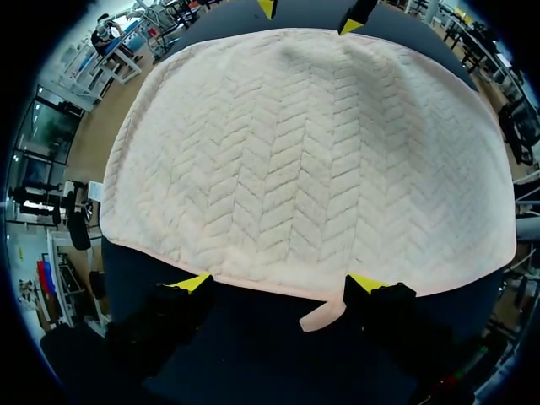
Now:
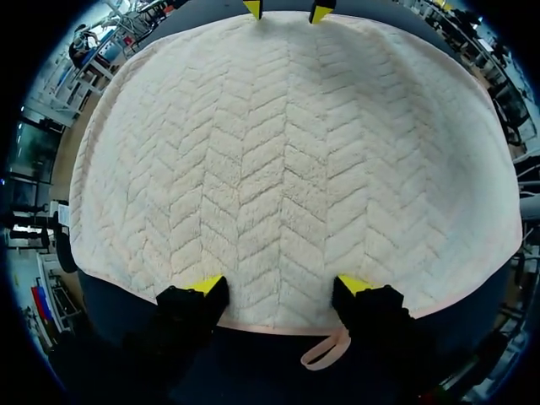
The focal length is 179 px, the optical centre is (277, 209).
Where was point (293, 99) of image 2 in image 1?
[310, 117]
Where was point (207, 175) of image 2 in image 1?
[243, 168]
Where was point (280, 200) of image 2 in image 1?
[295, 190]
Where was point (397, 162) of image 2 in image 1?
[386, 170]
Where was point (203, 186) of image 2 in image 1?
[239, 175]
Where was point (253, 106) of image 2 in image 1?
[280, 119]
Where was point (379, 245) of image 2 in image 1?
[366, 231]
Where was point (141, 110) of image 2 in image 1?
[183, 109]
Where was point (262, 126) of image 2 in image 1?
[286, 136]
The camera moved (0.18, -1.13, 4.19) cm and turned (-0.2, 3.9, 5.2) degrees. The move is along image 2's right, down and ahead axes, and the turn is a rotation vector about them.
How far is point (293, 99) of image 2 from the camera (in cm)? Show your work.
In image 1: (310, 117)
Lens distortion: too large to triangulate
Depth ≈ 11.1 cm
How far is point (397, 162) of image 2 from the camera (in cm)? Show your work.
In image 1: (386, 170)
Lens distortion: too large to triangulate
Depth ≈ 10.0 cm
